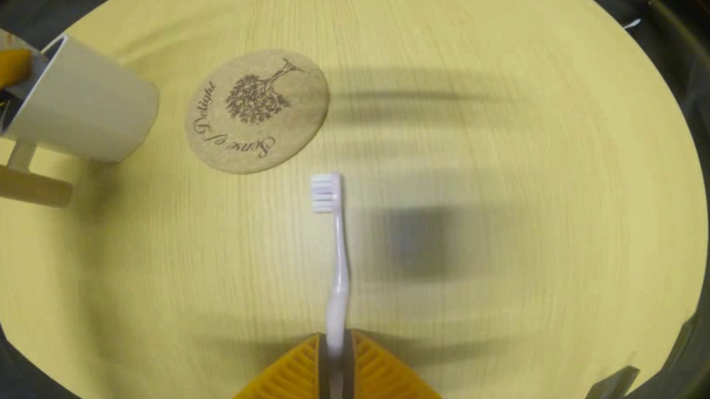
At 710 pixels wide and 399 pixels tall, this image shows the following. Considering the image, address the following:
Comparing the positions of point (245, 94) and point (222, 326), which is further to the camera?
point (245, 94)

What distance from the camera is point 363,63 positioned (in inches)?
6.55

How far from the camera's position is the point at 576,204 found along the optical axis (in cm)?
14.3

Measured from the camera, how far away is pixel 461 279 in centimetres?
13.9

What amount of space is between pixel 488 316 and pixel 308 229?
0.12m

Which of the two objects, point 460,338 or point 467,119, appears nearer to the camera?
point 460,338

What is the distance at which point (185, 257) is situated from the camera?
0.15 metres

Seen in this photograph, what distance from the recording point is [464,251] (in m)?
0.14

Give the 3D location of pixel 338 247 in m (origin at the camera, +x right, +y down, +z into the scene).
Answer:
(-0.008, 0.028, 0.143)

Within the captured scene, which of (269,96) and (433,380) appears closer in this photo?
(433,380)

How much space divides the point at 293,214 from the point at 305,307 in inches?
2.27

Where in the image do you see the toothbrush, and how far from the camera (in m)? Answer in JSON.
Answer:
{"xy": [336, 269], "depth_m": 0.141}

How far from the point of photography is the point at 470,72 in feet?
0.53

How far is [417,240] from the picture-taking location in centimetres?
14.4

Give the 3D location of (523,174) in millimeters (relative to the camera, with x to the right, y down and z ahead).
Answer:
(101, -19, 148)

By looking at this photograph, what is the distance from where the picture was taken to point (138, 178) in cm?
16.0

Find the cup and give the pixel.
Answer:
[79, 106]

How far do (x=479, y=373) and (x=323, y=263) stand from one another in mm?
122

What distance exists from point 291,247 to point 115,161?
0.542 ft
